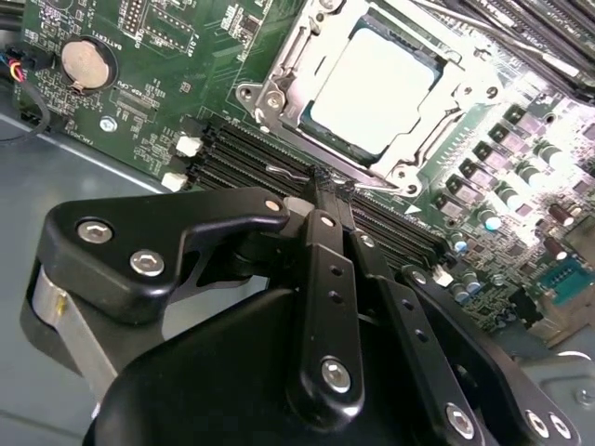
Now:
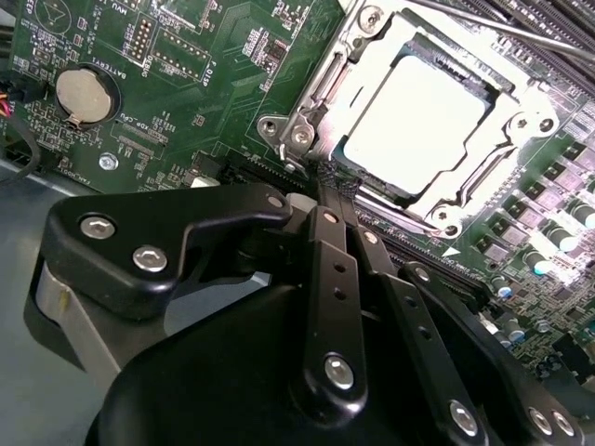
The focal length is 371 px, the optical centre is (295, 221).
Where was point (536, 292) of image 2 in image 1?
[492, 248]
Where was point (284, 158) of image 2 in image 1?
[259, 121]
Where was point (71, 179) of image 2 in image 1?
[76, 140]
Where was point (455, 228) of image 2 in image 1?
[414, 187]
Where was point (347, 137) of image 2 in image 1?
[313, 101]
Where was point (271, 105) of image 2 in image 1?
[247, 74]
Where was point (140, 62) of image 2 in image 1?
[133, 35]
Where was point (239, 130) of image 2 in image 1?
[220, 96]
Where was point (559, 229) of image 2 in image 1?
[509, 189]
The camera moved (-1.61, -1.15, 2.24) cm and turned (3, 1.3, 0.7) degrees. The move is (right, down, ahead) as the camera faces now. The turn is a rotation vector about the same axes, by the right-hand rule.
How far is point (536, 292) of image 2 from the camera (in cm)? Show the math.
In image 1: (492, 248)
Lens distortion: small
With the camera's turn undone = (492, 248) rotated by (-3, -1.3, -0.7) degrees = (483, 265)
Parallax in x = 483 - 536 = -53 px
Pixels from centre = 483 - 295 = 188 px
Depth = (focal length · move right - pixels from centre · move ahead) / parallax = (371 · (-1.61) - 188 · 2.24) / (-53) = (-597.31 - 421.12) / (-53) = -1018.43 / (-53) = 19.2 cm
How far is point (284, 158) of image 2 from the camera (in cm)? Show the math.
In image 1: (259, 121)
Lens distortion: small
With the camera's turn undone = (259, 121) rotated by (-3, -1.3, -0.7) degrees = (250, 142)
Parallax in x = 250 - 284 = -34 px
Pixels from centre = 250 - 295 = -45 px
Depth = (focal length · move right - pixels from centre · move ahead) / parallax = (371 · (-1.61) - (-45) · 2.24) / (-34) = (-597.31 - (-100.8)) / (-34) = -496.51 / (-34) = 14.6 cm
